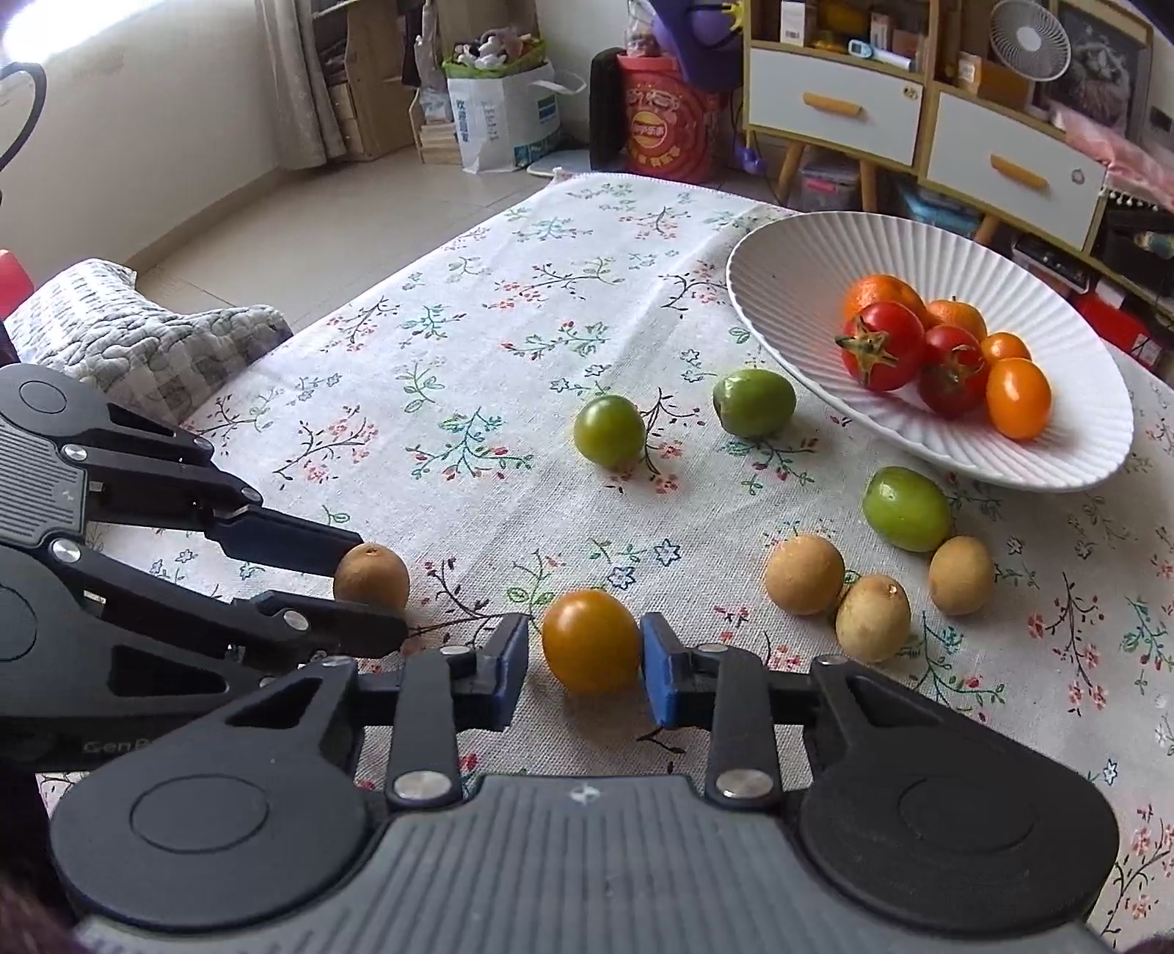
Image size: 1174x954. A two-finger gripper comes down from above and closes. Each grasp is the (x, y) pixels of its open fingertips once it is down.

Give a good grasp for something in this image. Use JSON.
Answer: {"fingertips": [[548, 451], [671, 440]]}

